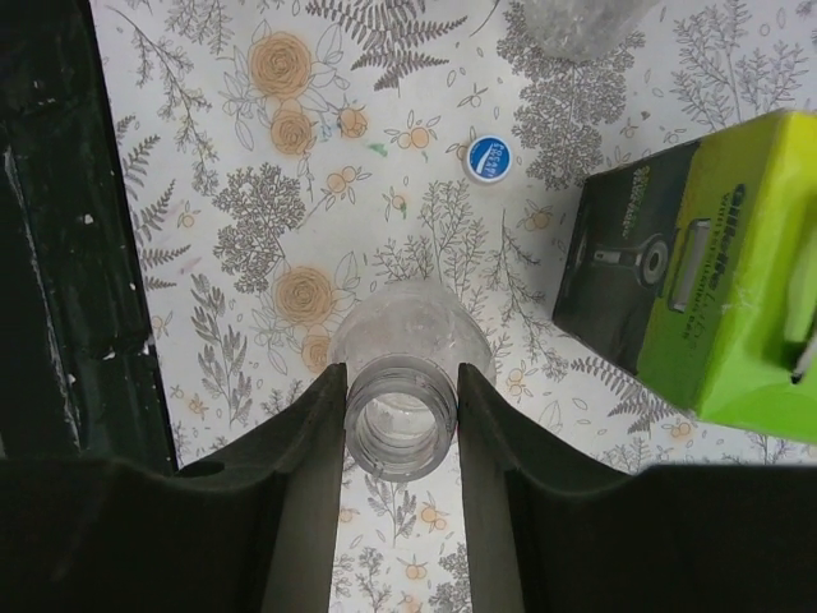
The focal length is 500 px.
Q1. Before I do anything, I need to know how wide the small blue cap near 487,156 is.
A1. ~1.0 inches

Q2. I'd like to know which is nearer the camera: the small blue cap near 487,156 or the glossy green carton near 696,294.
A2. The glossy green carton

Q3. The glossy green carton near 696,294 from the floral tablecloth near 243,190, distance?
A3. ~10.6 inches

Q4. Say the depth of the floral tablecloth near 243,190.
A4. ~12.9 inches

